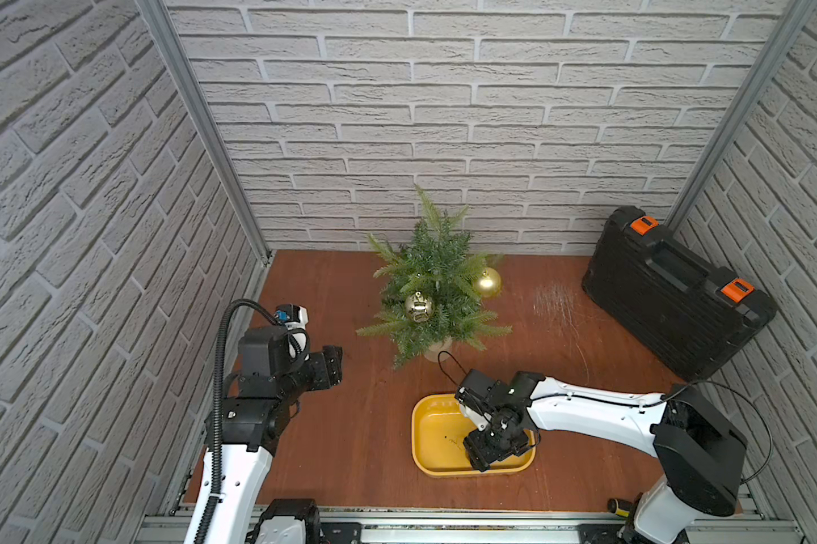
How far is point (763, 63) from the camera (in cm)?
82.6
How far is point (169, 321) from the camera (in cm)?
83.7
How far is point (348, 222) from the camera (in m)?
1.186
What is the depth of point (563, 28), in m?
0.801
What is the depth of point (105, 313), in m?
0.676
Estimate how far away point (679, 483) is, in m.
0.468
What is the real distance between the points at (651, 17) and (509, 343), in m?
0.739
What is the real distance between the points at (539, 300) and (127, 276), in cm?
92.1
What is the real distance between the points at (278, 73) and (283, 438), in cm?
78.2
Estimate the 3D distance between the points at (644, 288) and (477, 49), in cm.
62.3
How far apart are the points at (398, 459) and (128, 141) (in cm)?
77.6
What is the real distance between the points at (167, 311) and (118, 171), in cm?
27.6
